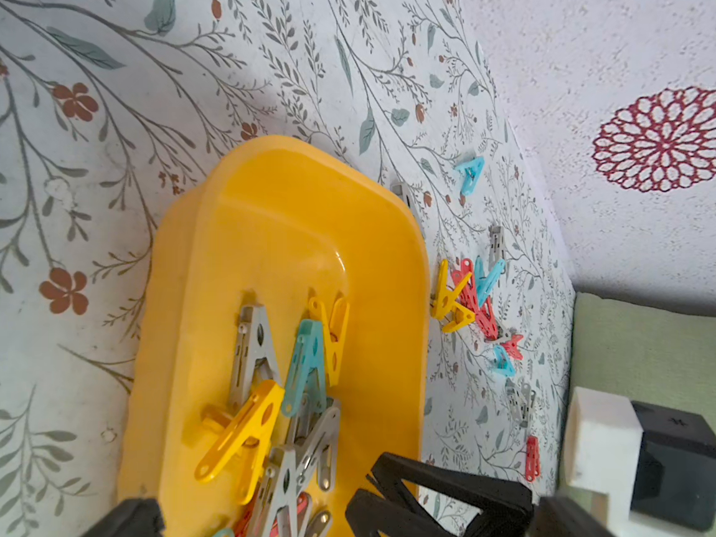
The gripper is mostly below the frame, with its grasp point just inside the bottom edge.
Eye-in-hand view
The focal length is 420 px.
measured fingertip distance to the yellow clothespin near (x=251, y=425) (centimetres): 12.9
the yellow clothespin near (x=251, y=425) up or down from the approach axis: down
